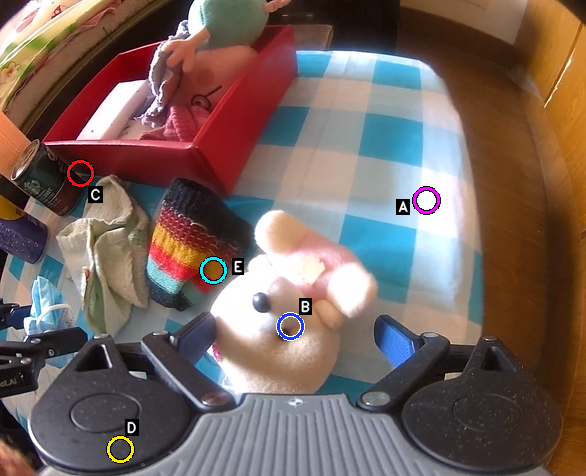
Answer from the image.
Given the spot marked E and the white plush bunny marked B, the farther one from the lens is the spot marked E.
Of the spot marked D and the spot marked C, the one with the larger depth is the spot marked C.
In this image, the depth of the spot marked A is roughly 193 millimeters.
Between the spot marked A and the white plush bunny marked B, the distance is 150 millimeters.
